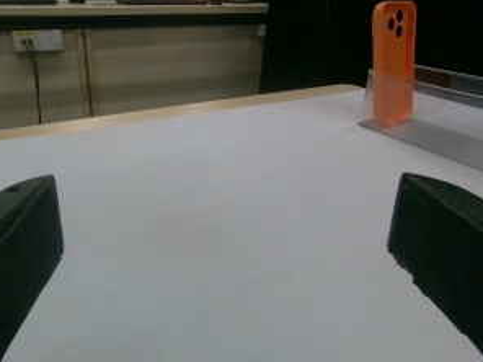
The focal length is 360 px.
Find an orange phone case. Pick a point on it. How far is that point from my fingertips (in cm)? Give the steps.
Where the fingertips would meet: pixel (219, 190), depth ≈ 11.4 cm
Orange phone case: pixel (394, 15), depth ≈ 44.2 cm
Forward = object depth − fingertip depth = 44.2 − 11.4 = 32.8 cm
Right of the fingertips ≈ 24.7 cm
Down from the fingertips ≈ -19.8 cm
Distance = √(forward² + right² + down²) = √(32.8² + 24.7² + (-19.8)²) = 45.6 cm
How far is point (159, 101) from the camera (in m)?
1.697
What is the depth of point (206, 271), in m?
0.230
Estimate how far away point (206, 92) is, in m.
1.806
